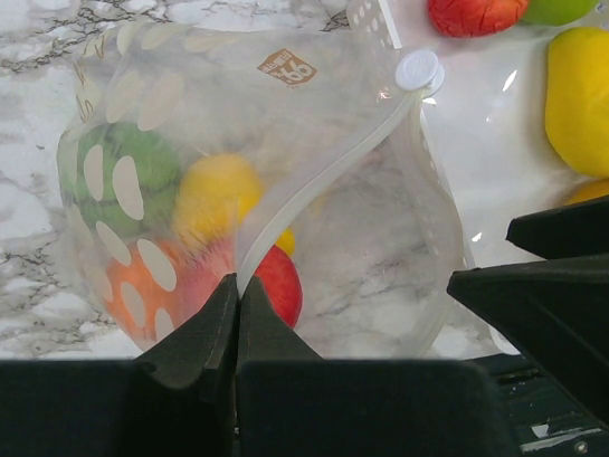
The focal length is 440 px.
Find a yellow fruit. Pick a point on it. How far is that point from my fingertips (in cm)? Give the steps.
Where the fingertips would meet: at (243, 284), depth ≈ 14.9 cm
Yellow fruit: at (580, 108), depth ≈ 33.8 cm
Ahead = object depth - fingertip depth = 33.8 - 14.9 = 18.9 cm
Right of the fingertips ≈ 25.5 cm
Down from the fingertips ≈ -11.3 cm
Distance = √(ahead² + right² + down²) = √(18.9² + 25.5² + (-11.3)²) = 33.7 cm
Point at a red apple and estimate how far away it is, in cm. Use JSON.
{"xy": [283, 285], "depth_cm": 25.5}
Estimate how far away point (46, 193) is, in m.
0.344
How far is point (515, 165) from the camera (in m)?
0.377
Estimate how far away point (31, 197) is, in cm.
34.4
